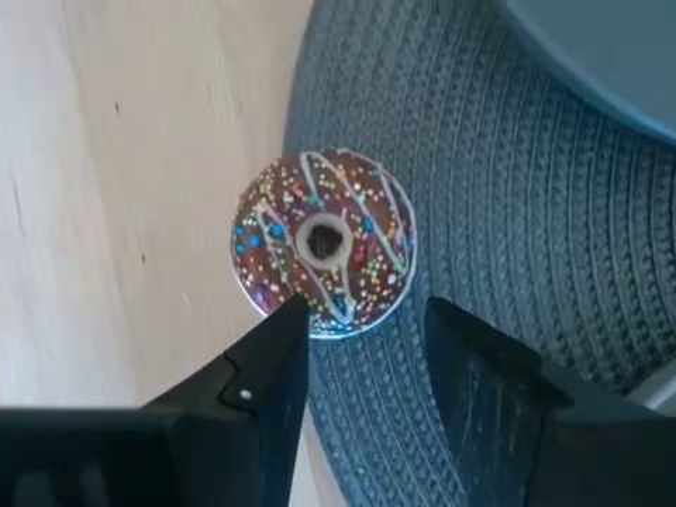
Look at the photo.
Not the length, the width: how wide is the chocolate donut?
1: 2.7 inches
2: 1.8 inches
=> 2
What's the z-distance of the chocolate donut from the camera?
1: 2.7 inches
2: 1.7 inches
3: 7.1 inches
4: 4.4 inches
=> 4
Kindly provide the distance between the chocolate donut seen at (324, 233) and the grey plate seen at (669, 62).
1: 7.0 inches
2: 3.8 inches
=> 2
